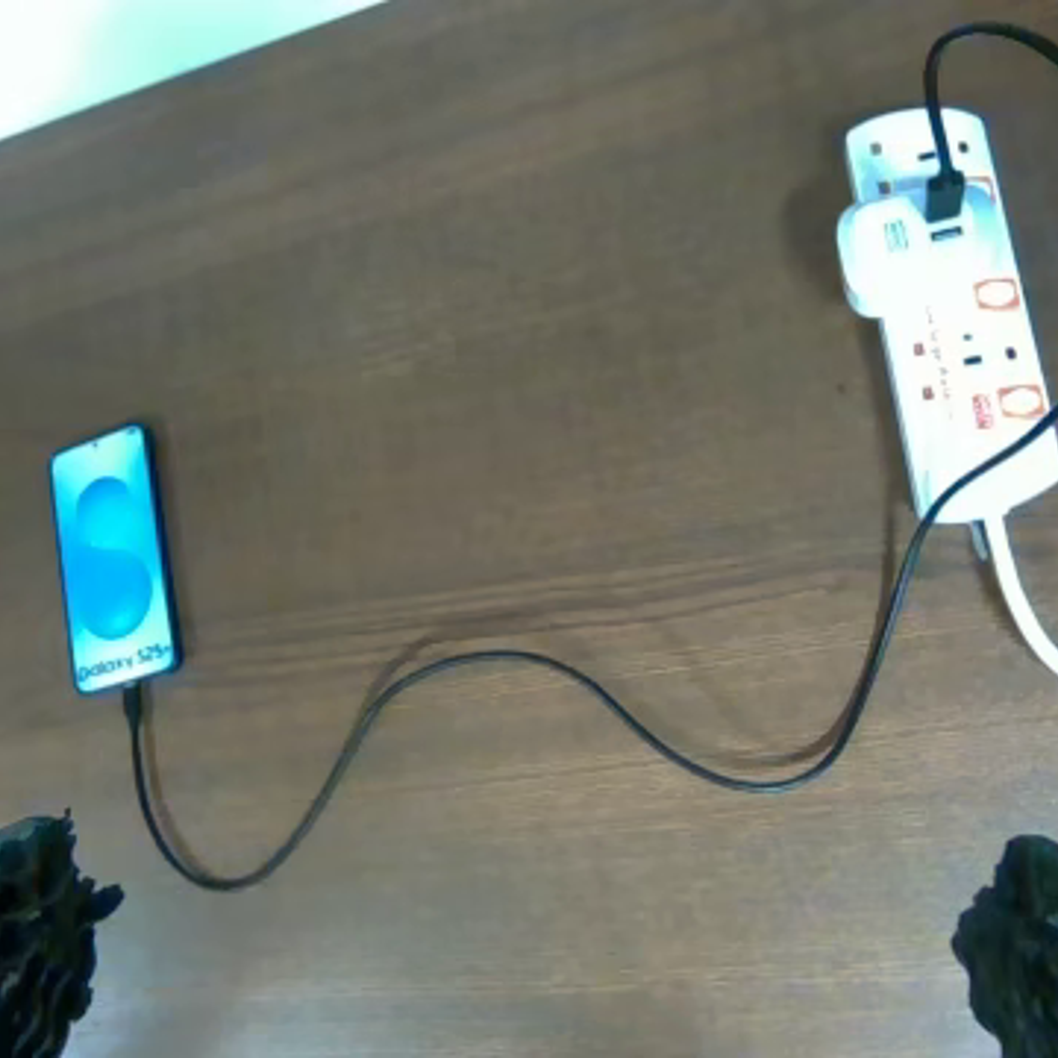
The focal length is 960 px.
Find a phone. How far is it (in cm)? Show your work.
Location: (110, 518)
Edge pixels: (94, 438), (129, 680)
Size in the image = sqrt((129 - 94)**2 + (680 - 438)**2) = 245 px
Physical size ~ 15.5 cm
Depth = focal length * physical size / size in the image = 960 * 15.5 / 245 = 60.7 cm
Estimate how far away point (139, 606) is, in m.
0.572
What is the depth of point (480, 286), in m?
0.560
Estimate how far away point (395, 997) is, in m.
0.499
